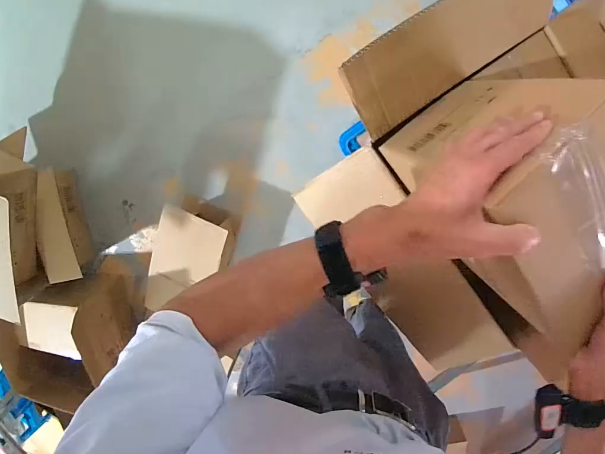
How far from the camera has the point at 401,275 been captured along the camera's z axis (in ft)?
2.139

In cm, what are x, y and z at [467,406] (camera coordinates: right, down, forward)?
(77.0, 95.0, 157.2)

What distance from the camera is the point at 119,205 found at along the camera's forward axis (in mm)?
1317

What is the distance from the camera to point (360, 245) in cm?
29.3

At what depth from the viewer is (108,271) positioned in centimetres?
135.8

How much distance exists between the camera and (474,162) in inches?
10.29

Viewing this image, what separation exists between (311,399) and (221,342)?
0.152 meters

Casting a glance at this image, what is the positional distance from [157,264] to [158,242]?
0.084 metres

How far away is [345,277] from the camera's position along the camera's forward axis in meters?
0.310

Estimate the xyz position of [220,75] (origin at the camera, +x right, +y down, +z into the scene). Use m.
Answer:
(-0.295, -0.482, 1.120)

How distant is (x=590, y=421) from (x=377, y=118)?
19.69 inches

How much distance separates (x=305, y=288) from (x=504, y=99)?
0.314m

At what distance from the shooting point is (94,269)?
1349mm

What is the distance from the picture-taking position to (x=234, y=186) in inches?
53.32

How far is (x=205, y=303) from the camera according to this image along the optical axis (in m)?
0.294

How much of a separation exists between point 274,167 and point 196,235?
0.384m

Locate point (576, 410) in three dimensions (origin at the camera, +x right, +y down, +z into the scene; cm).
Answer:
(29.8, 23.5, 30.1)
